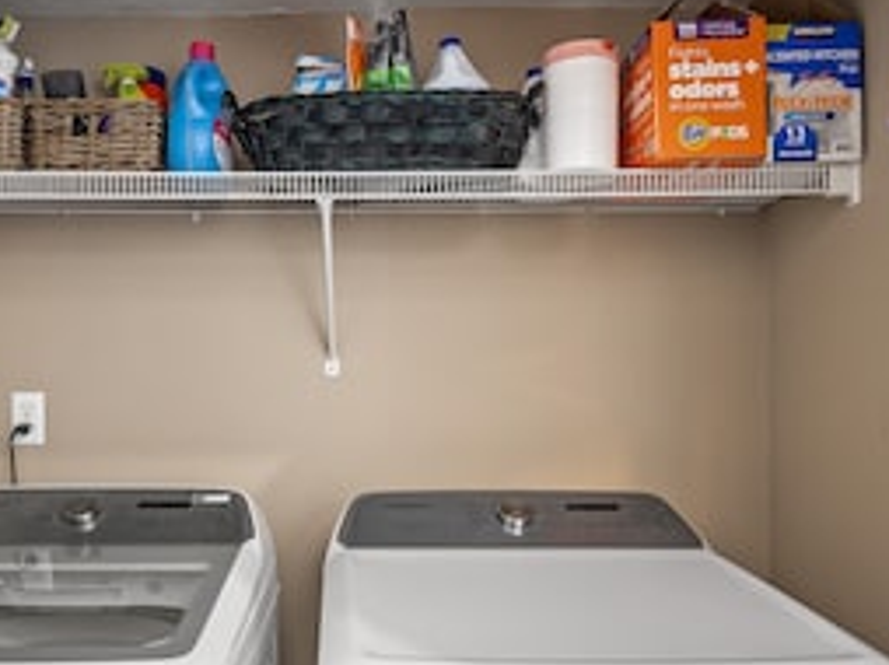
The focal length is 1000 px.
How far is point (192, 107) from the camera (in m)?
2.158
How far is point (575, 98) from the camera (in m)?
2.061
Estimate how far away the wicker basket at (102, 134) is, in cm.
212.1
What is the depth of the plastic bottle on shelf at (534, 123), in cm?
215.2
